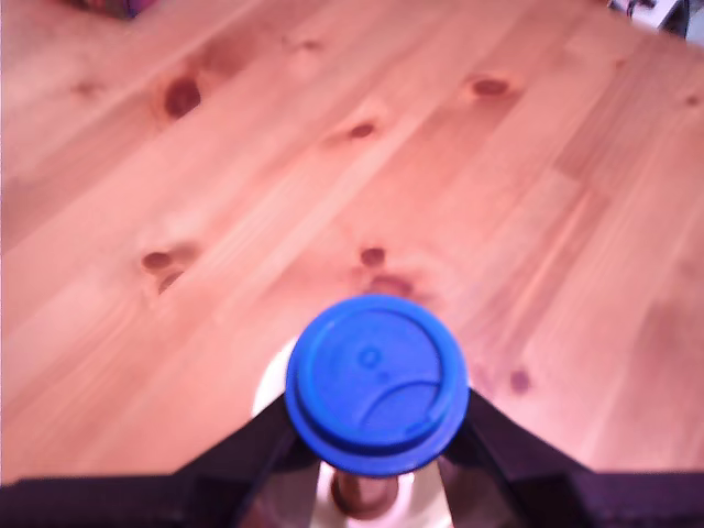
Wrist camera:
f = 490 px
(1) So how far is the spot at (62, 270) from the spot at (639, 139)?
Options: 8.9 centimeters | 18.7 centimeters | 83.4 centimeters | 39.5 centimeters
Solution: 39.5 centimeters
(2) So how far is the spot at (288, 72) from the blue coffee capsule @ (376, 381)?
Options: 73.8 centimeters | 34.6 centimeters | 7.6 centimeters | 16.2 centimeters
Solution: 34.6 centimeters
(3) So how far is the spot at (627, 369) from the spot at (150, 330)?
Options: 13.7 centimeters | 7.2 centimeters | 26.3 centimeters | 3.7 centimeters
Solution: 26.3 centimeters
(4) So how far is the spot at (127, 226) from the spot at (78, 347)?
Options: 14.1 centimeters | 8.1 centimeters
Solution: 8.1 centimeters
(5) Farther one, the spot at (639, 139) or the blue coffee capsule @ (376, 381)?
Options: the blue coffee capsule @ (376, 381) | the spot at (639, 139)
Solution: the spot at (639, 139)
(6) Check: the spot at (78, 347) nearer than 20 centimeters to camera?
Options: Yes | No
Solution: No
